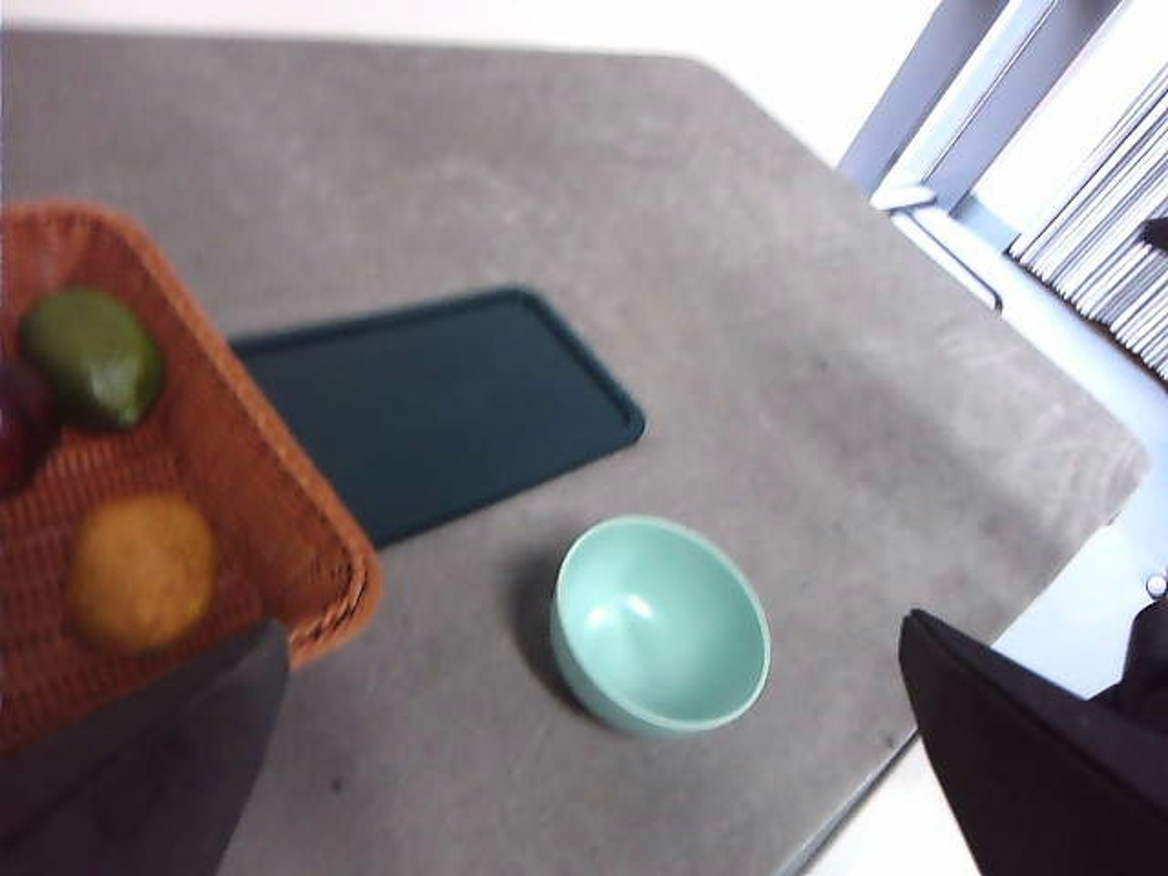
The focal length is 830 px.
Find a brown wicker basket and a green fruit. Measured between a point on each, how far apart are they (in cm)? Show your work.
Brown wicker basket: pixel (212, 442), depth ≈ 40.9 cm
Green fruit: pixel (103, 365), depth ≈ 38.8 cm
Offset in the image plane ≈ 5.4 cm
Depth offset = 40.9 - 38.8 = 2.1 cm
Straight-line distance = √(offset in the image plane² + depth offset²) = √(5.4² + 2.1²) = 5.8 cm
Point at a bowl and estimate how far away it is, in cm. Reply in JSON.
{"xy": [659, 621], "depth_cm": 48.1}
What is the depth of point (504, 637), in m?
0.445
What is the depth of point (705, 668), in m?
0.459
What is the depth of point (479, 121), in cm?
80.4
